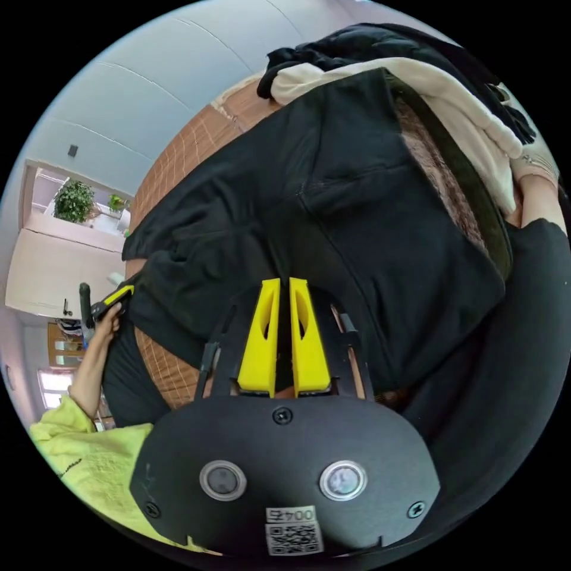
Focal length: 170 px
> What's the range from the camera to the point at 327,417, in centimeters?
Roughly 4.3 centimeters
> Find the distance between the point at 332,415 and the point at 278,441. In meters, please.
Roughly 0.019 meters
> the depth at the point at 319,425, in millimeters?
Roughly 42 millimeters
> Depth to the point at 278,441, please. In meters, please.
Roughly 0.038 meters
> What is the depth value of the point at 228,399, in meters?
Roughly 0.048 meters
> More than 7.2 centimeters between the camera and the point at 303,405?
No
